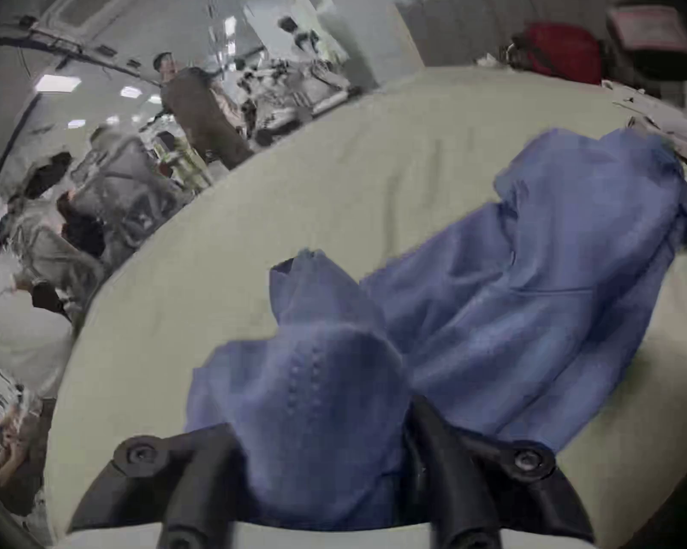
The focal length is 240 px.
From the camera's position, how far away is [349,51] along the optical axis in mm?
2269

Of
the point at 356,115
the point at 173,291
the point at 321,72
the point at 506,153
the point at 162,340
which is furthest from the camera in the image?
the point at 321,72

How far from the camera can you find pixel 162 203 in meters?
1.058

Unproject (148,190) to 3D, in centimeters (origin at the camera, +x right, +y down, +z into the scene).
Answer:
(-102.0, -42.4, 95.0)

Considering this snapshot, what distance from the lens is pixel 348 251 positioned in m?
0.208

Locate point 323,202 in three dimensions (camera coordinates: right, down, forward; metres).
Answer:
(-0.024, -0.088, 0.286)

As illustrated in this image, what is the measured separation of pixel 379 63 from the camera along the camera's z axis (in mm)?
2208

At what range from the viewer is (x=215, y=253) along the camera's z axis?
1.095 feet

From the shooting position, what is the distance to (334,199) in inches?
11.00

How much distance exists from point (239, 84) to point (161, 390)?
3.918 metres

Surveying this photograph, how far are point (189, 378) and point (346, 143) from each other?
1.425 ft

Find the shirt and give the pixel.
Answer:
(521, 285)

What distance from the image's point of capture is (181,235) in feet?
1.697

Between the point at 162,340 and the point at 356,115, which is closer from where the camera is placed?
the point at 162,340

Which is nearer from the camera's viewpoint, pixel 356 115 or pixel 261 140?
pixel 356 115

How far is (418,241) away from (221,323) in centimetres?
19.5

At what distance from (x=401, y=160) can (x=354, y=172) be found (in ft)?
0.215

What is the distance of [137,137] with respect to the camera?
2.453ft
